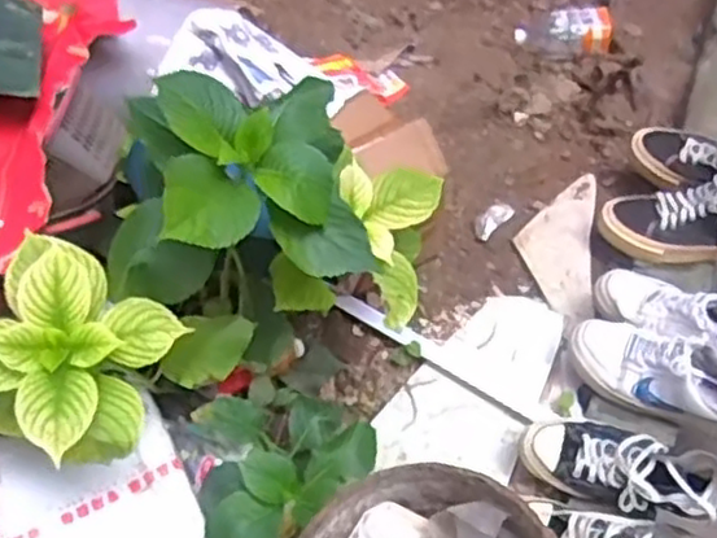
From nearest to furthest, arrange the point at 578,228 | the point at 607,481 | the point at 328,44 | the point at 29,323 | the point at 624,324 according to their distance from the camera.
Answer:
the point at 29,323 < the point at 607,481 < the point at 624,324 < the point at 578,228 < the point at 328,44

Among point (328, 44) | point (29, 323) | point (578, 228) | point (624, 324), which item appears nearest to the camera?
point (29, 323)

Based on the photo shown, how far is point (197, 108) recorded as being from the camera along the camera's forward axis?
0.89 meters

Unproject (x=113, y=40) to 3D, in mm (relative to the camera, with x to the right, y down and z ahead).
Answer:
(-366, -341, 1307)

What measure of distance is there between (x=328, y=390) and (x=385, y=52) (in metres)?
0.69

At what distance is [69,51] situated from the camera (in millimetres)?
1261

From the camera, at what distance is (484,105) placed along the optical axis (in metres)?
1.56

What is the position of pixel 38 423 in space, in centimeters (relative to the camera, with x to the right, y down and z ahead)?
(-31.5, 15.3, 85.3)

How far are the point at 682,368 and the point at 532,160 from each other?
1.702 ft

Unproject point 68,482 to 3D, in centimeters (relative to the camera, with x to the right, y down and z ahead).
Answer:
(-37.2, 27.5, 110.7)

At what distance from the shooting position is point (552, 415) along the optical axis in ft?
3.83

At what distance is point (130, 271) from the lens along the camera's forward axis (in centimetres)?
95.2

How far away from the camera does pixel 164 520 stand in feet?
3.49

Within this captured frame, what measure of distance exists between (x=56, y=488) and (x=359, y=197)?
537 millimetres

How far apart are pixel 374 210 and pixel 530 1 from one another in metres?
0.81

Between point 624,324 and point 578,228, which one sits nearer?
point 624,324

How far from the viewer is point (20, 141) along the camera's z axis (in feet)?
3.78

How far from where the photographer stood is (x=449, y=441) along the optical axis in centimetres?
119.8

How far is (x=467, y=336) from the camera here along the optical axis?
130.4cm

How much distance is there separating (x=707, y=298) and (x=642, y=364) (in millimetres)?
124

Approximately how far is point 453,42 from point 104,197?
0.74m

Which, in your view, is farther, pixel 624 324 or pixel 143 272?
pixel 624 324

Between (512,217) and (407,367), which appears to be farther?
(512,217)
